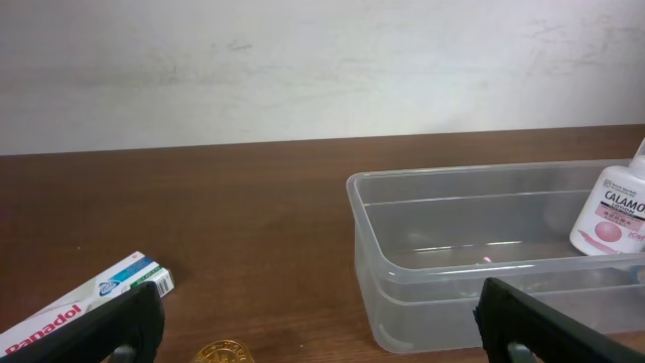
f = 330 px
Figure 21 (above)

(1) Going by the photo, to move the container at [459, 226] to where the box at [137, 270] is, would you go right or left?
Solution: Left.
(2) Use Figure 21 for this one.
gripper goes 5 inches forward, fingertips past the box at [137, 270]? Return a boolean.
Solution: False
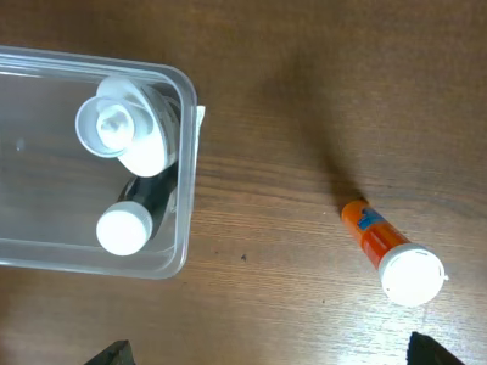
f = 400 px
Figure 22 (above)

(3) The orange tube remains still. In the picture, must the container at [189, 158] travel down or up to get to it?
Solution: Down.
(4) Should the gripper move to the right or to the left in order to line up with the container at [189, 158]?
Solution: Left.
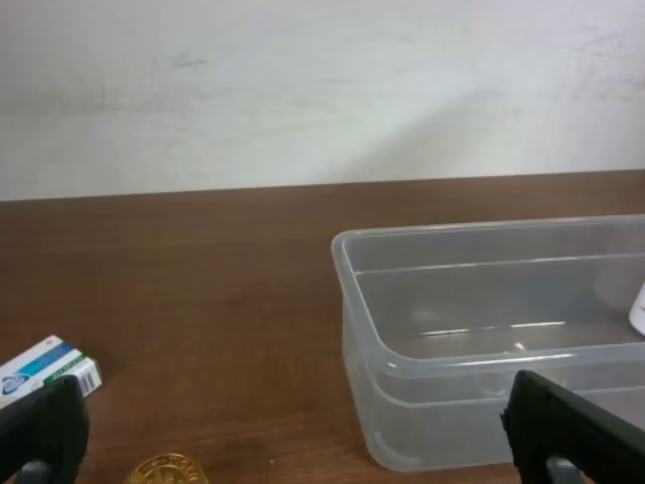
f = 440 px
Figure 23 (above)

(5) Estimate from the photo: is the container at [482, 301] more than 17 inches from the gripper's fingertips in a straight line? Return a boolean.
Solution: False
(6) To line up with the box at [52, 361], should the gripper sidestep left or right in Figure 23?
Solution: Left.
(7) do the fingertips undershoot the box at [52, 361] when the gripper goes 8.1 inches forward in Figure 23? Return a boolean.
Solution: False
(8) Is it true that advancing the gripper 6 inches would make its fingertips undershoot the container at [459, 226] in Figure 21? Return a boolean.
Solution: True
